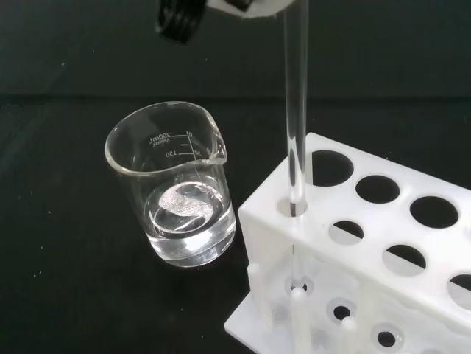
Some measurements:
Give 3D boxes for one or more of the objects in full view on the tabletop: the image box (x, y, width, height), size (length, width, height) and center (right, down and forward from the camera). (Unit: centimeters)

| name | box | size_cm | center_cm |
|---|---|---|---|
| glass beaker | [105, 102, 131, 165] | [6.6, 6.4, 9.9] | [-3.7, 0.9, 30.4] |

